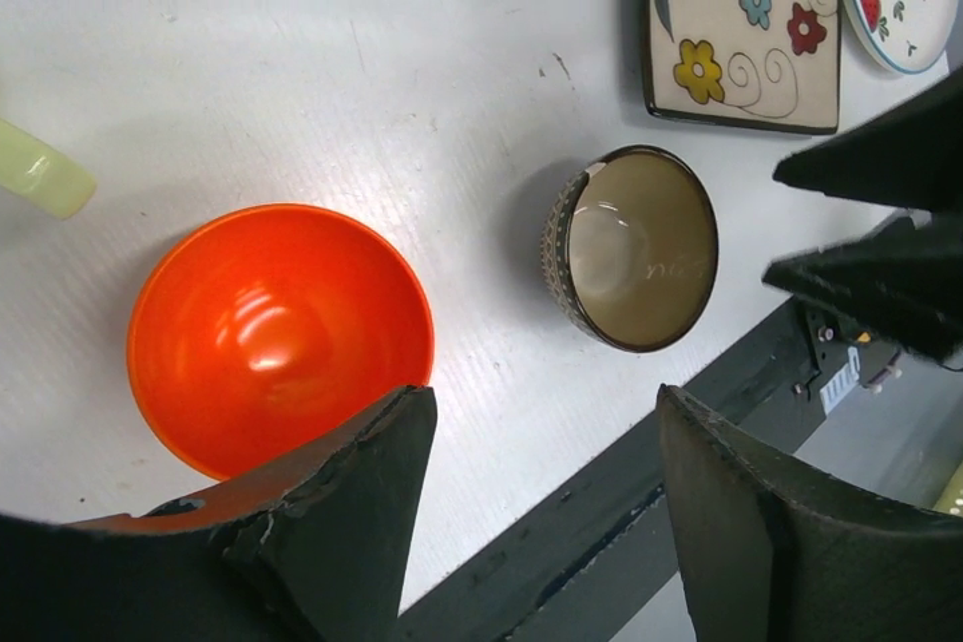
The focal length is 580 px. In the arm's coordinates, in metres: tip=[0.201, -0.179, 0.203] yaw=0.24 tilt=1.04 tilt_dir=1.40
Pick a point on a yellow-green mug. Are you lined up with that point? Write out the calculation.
Yellow-green mug: pixel (16, 161)
Where the gripper would land if lowered vertically: (367, 379)
Error right in the picture ~ -0.113 m
Error up in the picture ~ 0.060 m
Picture right, in the arm's axes = (cos(yaw), sin(yaw)) = (cos(0.24), sin(0.24)) = (0.971, 0.238)
Picture up, in the arm's axes = (-sin(yaw), cos(yaw)) = (-0.238, 0.971)
Move = error right * picture right + error up * picture up = -0.113 * (0.971, 0.238) + 0.060 * (-0.238, 0.971) = (-0.124, 0.031) m
New position = tip + move = (0.201, -0.179) + (-0.124, 0.031) = (0.077, -0.148) m
Distance to move = sqrt((-0.124)**2 + 0.031**2) = 0.128 m
Lined up (within 0.02 m)? 0.128 >= 0.02, so no
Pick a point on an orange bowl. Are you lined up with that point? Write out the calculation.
Orange bowl: pixel (281, 324)
Where the gripper would land if lowered vertically: (367, 379)
Error right in the picture ~ -0.037 m
Error up in the picture ~ 0.025 m
Picture right, in the arm's axes = (cos(yaw), sin(yaw)) = (cos(0.24), sin(0.24)) = (0.971, 0.238)
Picture up, in the arm's axes = (-sin(yaw), cos(yaw)) = (-0.238, 0.971)
Move = error right * picture right + error up * picture up = -0.037 * (0.971, 0.238) + 0.025 * (-0.238, 0.971) = (-0.042, 0.015) m
New position = tip + move = (0.201, -0.179) + (-0.042, 0.015) = (0.159, -0.164) m
Distance to move = sqrt((-0.042)**2 + 0.015**2) = 0.045 m
Lined up (within 0.02 m)? 0.045 >= 0.02, so no
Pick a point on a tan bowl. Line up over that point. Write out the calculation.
Tan bowl: pixel (631, 221)
Where the gripper would land if lowered vertically: (367, 379)
Error right in the picture ~ 0.162 m
Error up in the picture ~ 0.094 m
Picture right, in the arm's axes = (cos(yaw), sin(yaw)) = (cos(0.24), sin(0.24)) = (0.971, 0.238)
Picture up, in the arm's axes = (-sin(yaw), cos(yaw)) = (-0.238, 0.971)
Move = error right * picture right + error up * picture up = 0.162 * (0.971, 0.238) + 0.094 * (-0.238, 0.971) = (0.135, 0.130) m
New position = tip + move = (0.201, -0.179) + (0.135, 0.130) = (0.336, -0.049) m
Distance to move = sqrt(0.135**2 + 0.130**2) = 0.187 m
Lined up to begin with (within 0.02 m)? 0.187 >= 0.02, so no
